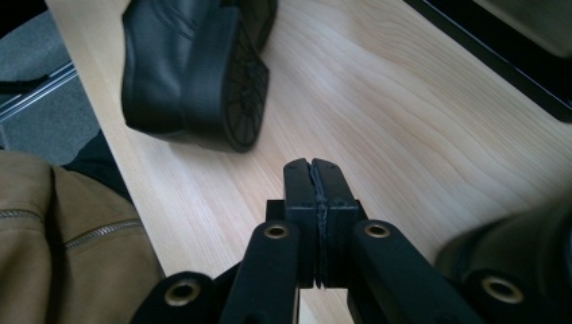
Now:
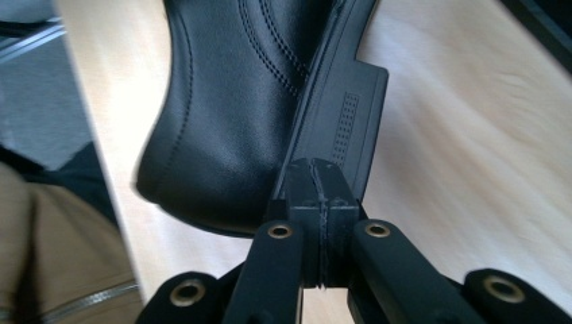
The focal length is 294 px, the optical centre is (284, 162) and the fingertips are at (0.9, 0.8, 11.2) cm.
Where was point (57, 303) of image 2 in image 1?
[74, 234]
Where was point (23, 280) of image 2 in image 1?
[49, 211]
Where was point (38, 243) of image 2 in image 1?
[57, 193]
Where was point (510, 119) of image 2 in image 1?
[387, 49]
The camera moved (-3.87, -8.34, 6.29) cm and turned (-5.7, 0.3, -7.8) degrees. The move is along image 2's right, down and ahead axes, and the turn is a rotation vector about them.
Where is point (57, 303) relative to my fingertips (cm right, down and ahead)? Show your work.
In image 1: (74, 234)
Lens distortion: small
Corrected for the turn = (74, 234) rotated by (5.7, -0.3, 7.8) degrees = (69, 175)
Shift in y = 175 - 303 = -128 px
Pixels from centre = 175 - 162 = 13 px
Depth = (focal length * move down - pixels from centre * move ahead) / shift = (294 * (-8.34) - 13 * 6.29) / (-128) = (-2451.96 - 81.77) / (-128) = -2533.73 / (-128) = 19.8 cm
Right of the camera: about -15.5 cm
Down from the camera: about 9.6 cm
From the fingertips = (right, down, depth) - fingertips = (-15.5, 9.6, 19.8) - (0.9, 0.8, 11.2) = (-16.4, 8.8, 8.6) cm
Between the fingers? no
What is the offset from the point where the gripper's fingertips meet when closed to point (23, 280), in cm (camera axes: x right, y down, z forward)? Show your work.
In image 1: (49, 211)
Lens distortion: small
Corrected for the turn = (49, 211) rotated by (5.7, -0.3, 7.8) degrees = (45, 149)
Shift in y = 149 - 280 = -131 px
Pixels from centre = 149 - 162 = -13 px
Depth = (focal length * move down - pixels from centre * move ahead) / shift = (294 * (-8.34) - (-13) * 6.29) / (-131) = (-2451.96 - (-81.77)) / (-131) = -2370.19 / (-131) = 18.1 cm
Right of the camera = (x - centre x) * depth / focal length = (23 - 284) * 18.1 / 294 = -16.1 cm
Down from the camera = (y - centre y) * depth / focal length = (280 - 162) * 18.1 / 294 = 7.3 cm
From the fingertips = (right, down, depth) - fingertips = (-16.1, 7.3, 18.1) - (0.9, 0.8, 11.2) = (-17.0, 6.5, 6.9) cm
Between the fingers? no
